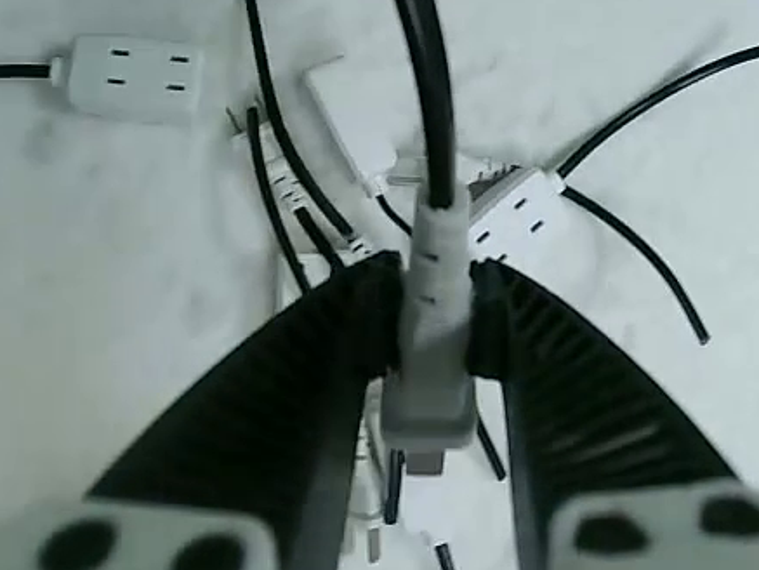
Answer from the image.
the white plug at pixel (131,79) real width = 3.4 cm
